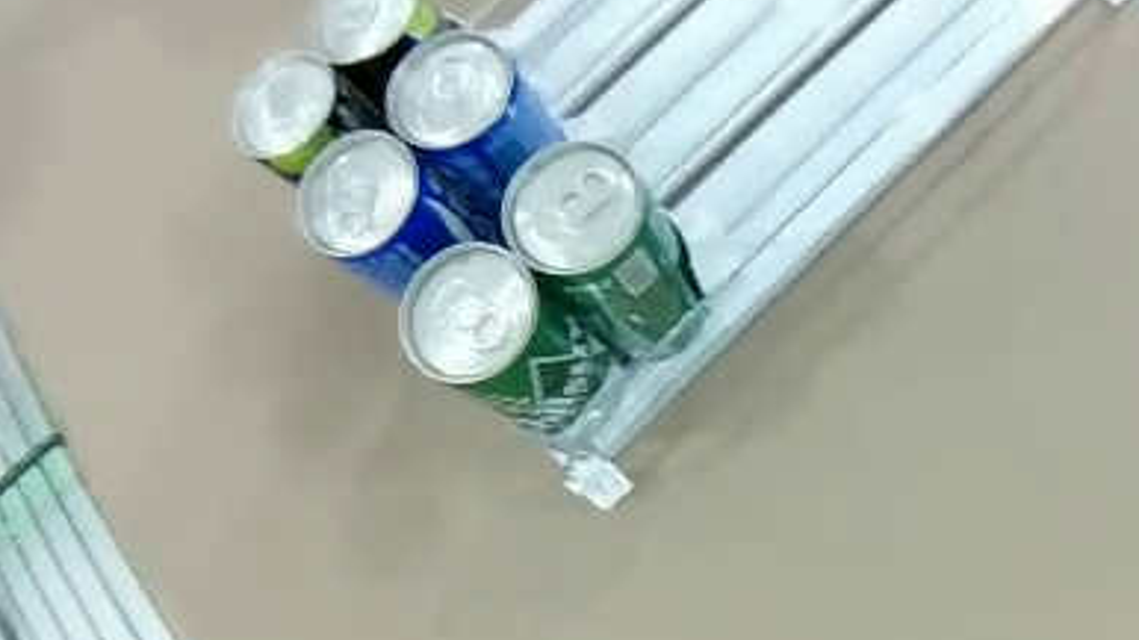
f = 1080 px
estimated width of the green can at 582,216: 5 centimetres
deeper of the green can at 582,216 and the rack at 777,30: The rack
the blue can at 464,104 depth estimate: 39 centimetres
